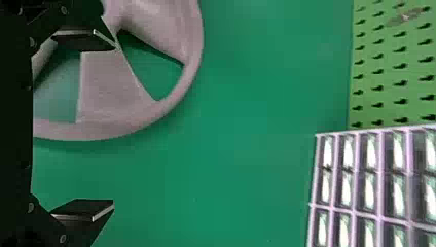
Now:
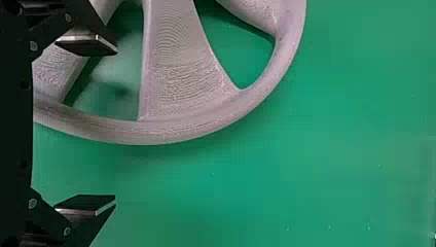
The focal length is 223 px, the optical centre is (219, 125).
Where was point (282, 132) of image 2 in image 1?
[191, 131]
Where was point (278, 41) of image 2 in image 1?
[184, 67]
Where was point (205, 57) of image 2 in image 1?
[127, 77]
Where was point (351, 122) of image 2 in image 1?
[246, 124]
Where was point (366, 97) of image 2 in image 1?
[258, 106]
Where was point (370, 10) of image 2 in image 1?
[261, 44]
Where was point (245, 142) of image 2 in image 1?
[162, 139]
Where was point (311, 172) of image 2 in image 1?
[214, 160]
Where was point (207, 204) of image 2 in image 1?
[132, 184]
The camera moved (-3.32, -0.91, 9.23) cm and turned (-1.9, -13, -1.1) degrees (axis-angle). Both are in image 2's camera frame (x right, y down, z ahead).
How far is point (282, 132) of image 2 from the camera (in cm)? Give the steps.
Same point in image 1: (191, 131)
Lens distortion: small
Corrected for the turn = (191, 131) rotated by (1.9, 13, 1.1) degrees = (242, 124)
Shift in x = 242 - 282 = -40 px
Pixels from centre = 242 - 219 = 23 px
Depth = (focal length * move right - pixels from centre * move ahead) / shift = (223 * (-3.32) - 23 * 9.23) / (-40) = (-740.36 - 212.29) / (-40) = -952.65 / (-40) = 23.8 cm
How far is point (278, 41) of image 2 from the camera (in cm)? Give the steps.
Same point in image 1: (184, 67)
Lens distortion: small
Corrected for the turn = (184, 67) rotated by (1.9, 13, 1.1) degrees = (236, 59)
Shift in x = 236 - 278 = -42 px
Pixels from centre = 236 - 219 = 17 px
Depth = (focal length * move right - pixels from centre * move ahead) / shift = (223 * (-3.32) - 17 * 9.23) / (-42) = (-740.36 - 156.91) / (-42) = -897.27 / (-42) = 21.4 cm
